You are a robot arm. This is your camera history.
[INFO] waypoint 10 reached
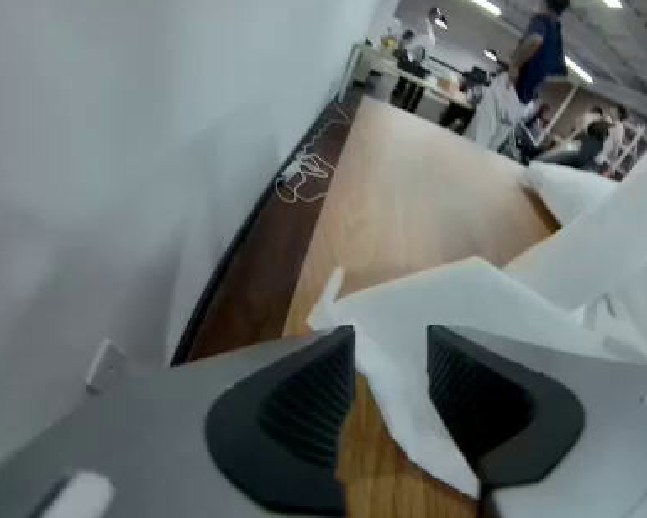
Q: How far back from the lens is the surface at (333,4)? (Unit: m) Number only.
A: 0.93
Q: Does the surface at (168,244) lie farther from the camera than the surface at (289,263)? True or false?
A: False
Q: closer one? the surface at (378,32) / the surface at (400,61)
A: surface at (400,61)
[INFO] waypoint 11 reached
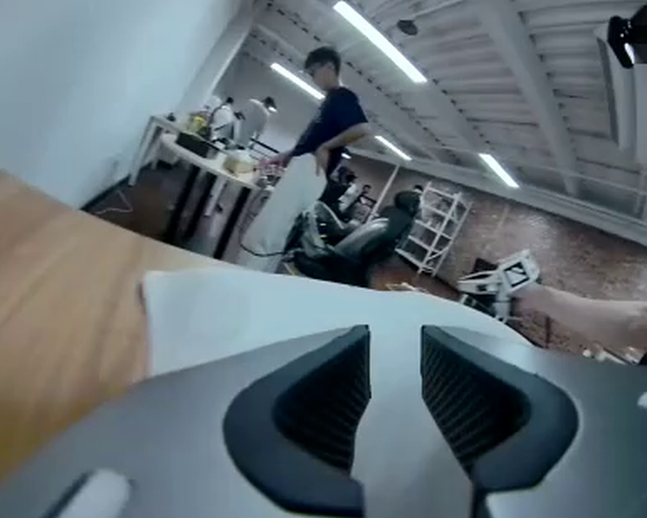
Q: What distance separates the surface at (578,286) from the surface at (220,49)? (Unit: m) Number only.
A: 6.78
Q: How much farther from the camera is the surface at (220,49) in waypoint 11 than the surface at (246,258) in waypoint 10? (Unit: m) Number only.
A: 1.70
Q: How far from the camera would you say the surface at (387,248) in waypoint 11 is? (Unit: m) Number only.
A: 1.63
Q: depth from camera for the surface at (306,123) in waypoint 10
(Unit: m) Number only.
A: 1.79
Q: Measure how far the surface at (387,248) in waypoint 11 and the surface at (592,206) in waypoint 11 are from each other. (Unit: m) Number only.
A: 4.04
